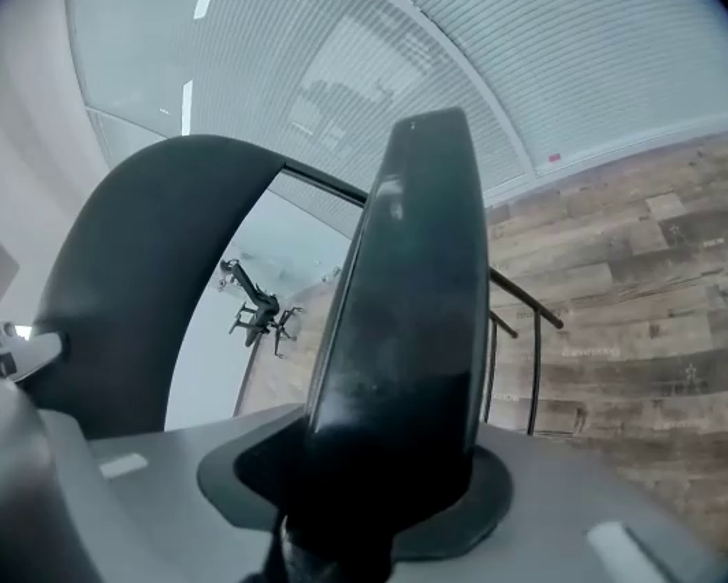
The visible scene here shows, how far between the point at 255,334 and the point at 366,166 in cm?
220.7

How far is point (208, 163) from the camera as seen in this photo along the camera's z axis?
0.184 m

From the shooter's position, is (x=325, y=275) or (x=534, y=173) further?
(x=325, y=275)

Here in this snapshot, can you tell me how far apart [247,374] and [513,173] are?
412.5 cm

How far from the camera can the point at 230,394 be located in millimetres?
2893

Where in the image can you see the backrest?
(145, 278)

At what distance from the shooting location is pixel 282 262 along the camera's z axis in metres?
2.028

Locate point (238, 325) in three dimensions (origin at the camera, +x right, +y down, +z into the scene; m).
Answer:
(-1.459, 0.376, 2.170)

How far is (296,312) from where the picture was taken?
2.597 m

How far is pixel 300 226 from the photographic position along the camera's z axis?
4.699 ft

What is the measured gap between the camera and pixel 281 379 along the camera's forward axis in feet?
7.348

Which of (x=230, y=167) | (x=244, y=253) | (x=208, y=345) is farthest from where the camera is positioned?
(x=208, y=345)

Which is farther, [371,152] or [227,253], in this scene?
[227,253]

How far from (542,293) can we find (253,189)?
0.852 metres

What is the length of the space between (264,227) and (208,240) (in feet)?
5.137

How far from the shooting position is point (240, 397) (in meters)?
2.999

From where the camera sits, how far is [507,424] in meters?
0.524

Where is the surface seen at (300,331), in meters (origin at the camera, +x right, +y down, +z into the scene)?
(-0.726, 0.456, 2.267)
